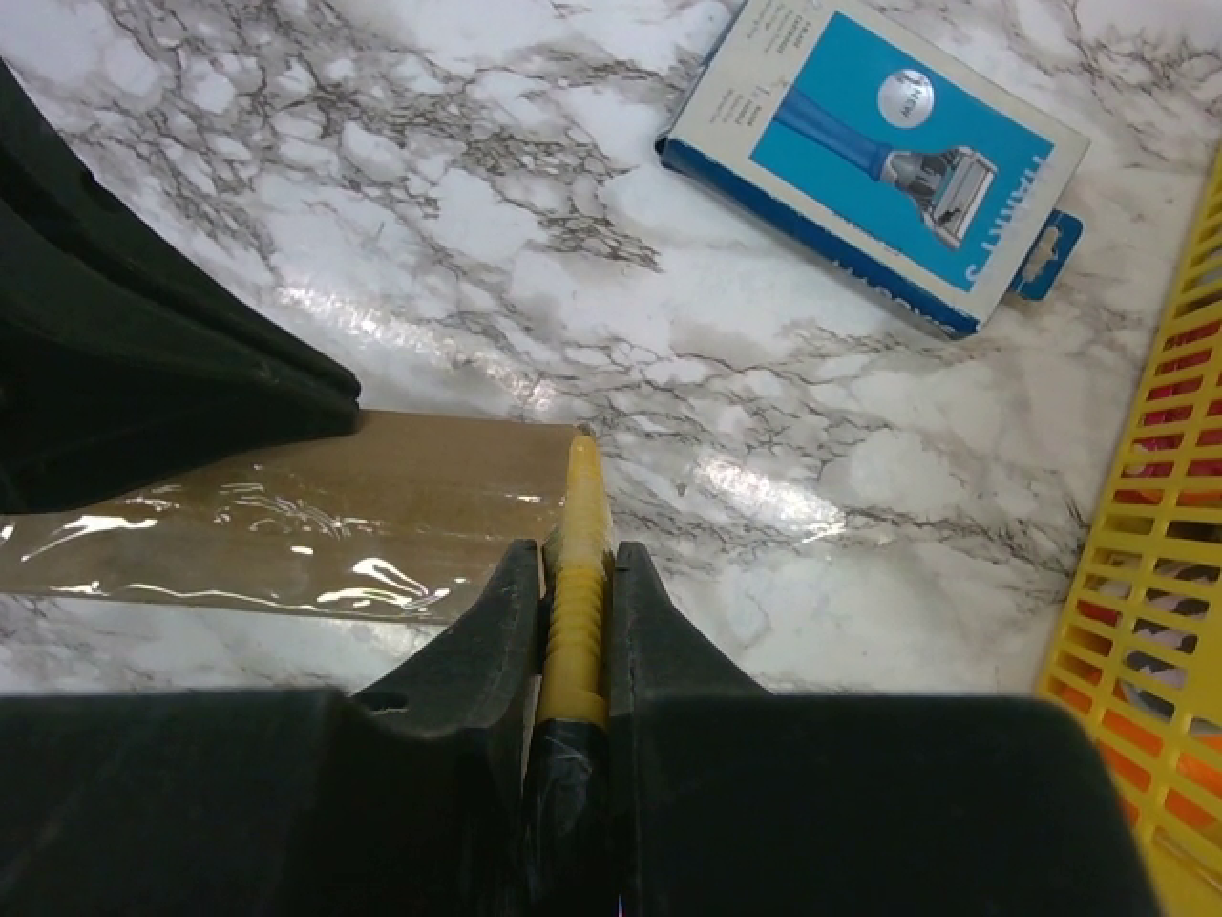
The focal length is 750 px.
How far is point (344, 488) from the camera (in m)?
0.21
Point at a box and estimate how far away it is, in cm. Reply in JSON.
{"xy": [825, 115], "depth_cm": 38.2}
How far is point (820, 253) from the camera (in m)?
0.39
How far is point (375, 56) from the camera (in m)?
0.40
